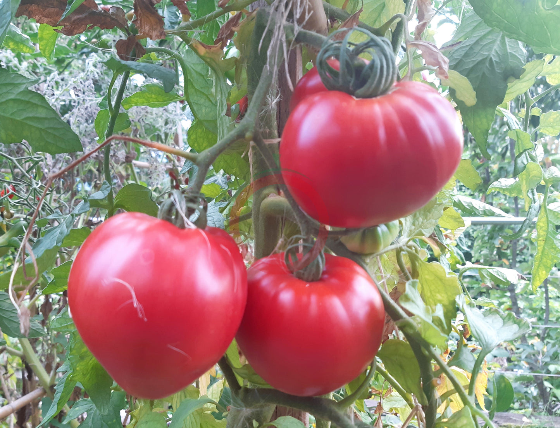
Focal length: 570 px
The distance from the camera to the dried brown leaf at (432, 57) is 33 cm.
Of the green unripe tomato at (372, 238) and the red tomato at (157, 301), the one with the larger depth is the green unripe tomato.
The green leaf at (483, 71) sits 36 cm from the camera.
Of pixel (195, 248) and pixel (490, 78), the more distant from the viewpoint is pixel (490, 78).
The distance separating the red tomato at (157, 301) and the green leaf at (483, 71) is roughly 25 cm.
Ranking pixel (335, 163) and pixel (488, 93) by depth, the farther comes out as pixel (488, 93).
